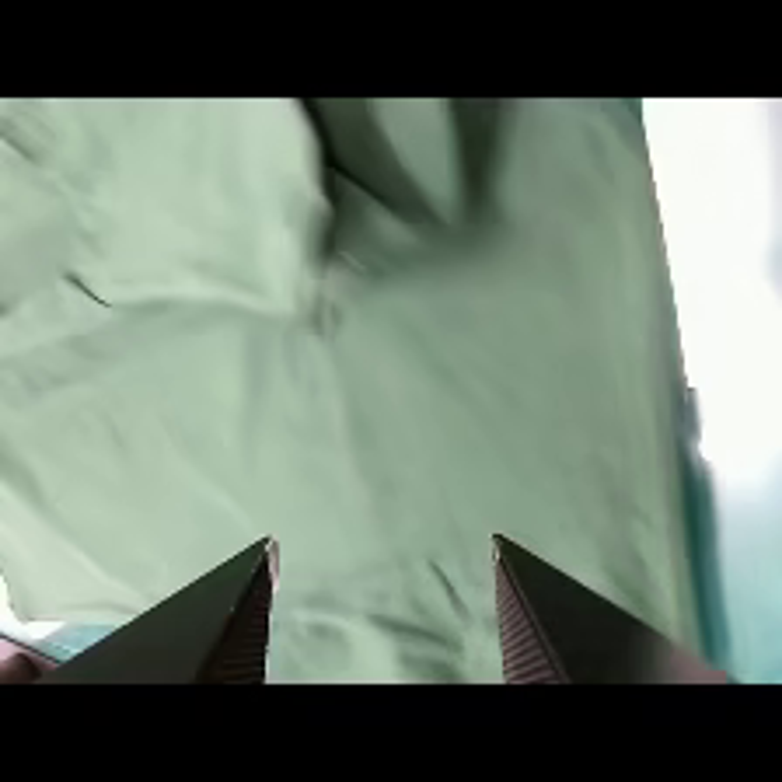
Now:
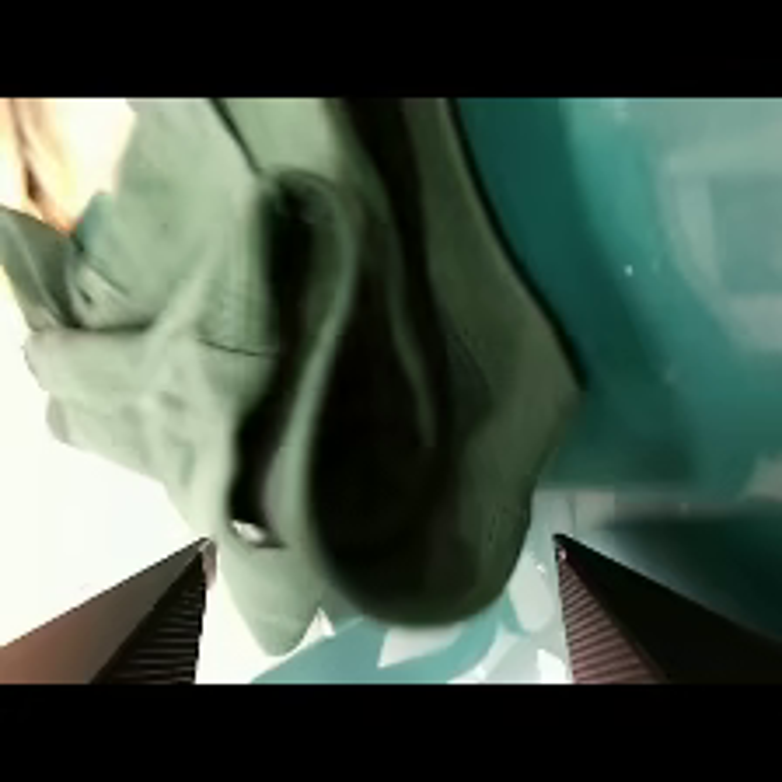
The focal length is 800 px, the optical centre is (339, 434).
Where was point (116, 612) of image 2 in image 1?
on the gripper
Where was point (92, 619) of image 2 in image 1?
on the gripper
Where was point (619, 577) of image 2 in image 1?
on the gripper
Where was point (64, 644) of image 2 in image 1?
on the gripper
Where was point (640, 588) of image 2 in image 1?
on the gripper
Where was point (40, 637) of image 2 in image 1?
on the gripper
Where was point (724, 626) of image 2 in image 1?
on the gripper
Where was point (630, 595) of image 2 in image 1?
on the gripper
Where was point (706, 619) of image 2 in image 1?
on the gripper
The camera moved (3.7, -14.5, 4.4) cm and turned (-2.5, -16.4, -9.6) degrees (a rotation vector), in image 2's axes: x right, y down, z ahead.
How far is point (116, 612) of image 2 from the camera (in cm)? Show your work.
Same point in image 1: it moves with the camera, so can't triangulate
Depth by eye ≈ 12.6 cm
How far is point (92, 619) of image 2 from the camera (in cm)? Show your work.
Same point in image 1: it moves with the camera, so can't triangulate
Depth by eye ≈ 12.3 cm
